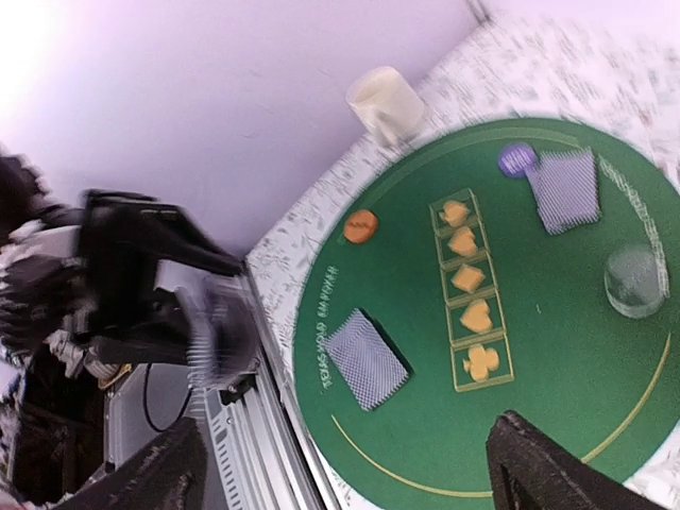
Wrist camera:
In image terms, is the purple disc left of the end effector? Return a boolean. false
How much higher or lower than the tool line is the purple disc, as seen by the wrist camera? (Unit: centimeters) up 2.7 centimetres
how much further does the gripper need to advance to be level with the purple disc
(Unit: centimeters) 33.1 centimetres
